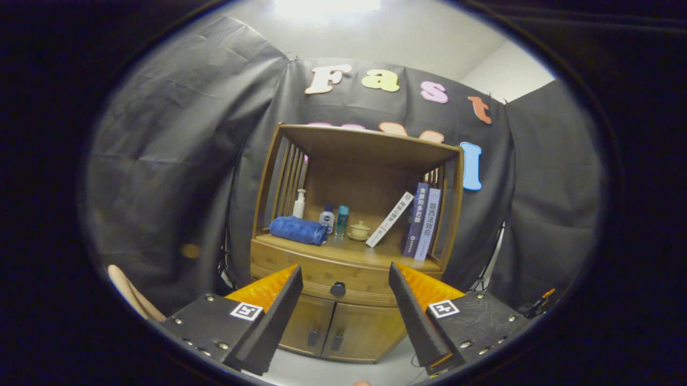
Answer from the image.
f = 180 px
Let me check the distance from pixel column 250, row 304 to pixel column 251, row 220. (in inches) Reply in plain English.
The distance from pixel column 250, row 304 to pixel column 251, row 220 is 32.1 inches.
Is it pixel column 469, row 295 or pixel column 377, row 121 that's farther from the camera? Reply in plain English.
Of pixel column 469, row 295 and pixel column 377, row 121, the one sitting further away is pixel column 377, row 121.
Q: distance between pixel column 324, row 90 and pixel column 399, row 72 (inches)? Reply in plain English.
Measured in 3D, the distance from pixel column 324, row 90 to pixel column 399, row 72 is 24.2 inches.
Please tell me the depth of pixel column 324, row 90 as seen from the camera. (in inches) Reply in plain English.
The camera's distance to pixel column 324, row 90 comes out to 36.2 inches.
What's the additional depth of pixel column 399, row 72 compared with pixel column 250, row 304 (inches)? Reply in plain English.
Pixel column 399, row 72 is farther from the camera than pixel column 250, row 304 by 34.0 inches.
From this vantage point, how far off is pixel column 459, row 185 (inches)? Reply in plain English.
From the viewpoint of this photo, pixel column 459, row 185 is 16.1 inches away.
what's the real distance pixel column 377, row 121 to pixel column 469, row 295
(in inches) Reply in plain English.
A straight line from pixel column 377, row 121 to pixel column 469, row 295 would be 38.1 inches long.
So how far away from us is pixel column 251, row 220 in this picture (inches)? Reply in plain English.
The picture puts pixel column 251, row 220 at a depth of 30.3 inches.
